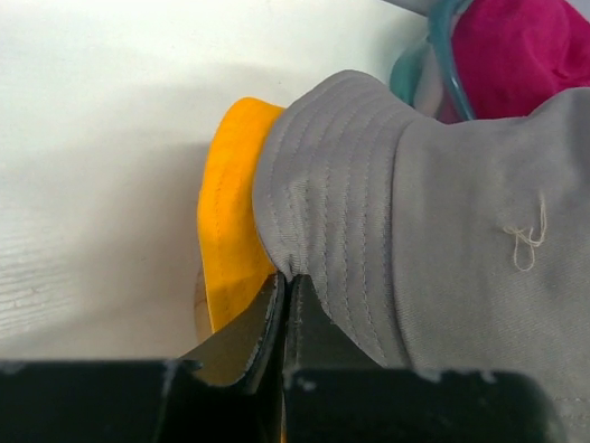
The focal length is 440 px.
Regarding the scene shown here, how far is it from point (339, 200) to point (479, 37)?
1.142ft

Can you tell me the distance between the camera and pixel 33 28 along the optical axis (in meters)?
0.239

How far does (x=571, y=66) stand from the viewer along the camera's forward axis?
0.433 metres

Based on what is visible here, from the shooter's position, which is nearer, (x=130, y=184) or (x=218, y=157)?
(x=218, y=157)

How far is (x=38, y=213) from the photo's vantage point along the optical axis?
22.4 cm

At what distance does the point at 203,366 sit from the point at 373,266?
0.082 metres

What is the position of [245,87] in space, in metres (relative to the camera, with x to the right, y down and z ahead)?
(-0.036, -0.099, 0.328)

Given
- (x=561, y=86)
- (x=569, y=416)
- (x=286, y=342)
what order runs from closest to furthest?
(x=286, y=342) < (x=569, y=416) < (x=561, y=86)

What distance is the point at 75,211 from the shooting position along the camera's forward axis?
0.236 meters

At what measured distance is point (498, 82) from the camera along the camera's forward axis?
0.396 m

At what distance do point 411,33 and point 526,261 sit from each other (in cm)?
44.3

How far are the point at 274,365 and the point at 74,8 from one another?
263 mm

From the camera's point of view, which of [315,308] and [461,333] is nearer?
[315,308]

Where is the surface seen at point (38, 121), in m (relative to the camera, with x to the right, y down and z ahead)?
(-0.133, -0.052, 0.232)

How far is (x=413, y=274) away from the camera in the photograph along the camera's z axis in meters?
0.140

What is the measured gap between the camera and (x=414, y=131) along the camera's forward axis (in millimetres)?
162

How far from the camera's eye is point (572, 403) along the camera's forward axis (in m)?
0.120

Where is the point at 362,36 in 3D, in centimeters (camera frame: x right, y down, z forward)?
(6.7, -18.4, 43.7)

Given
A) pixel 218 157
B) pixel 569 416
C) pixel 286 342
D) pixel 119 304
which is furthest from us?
pixel 119 304

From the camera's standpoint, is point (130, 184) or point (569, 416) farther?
point (130, 184)

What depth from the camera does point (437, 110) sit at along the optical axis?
425 millimetres

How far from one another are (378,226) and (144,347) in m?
0.166

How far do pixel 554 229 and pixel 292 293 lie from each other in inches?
3.20
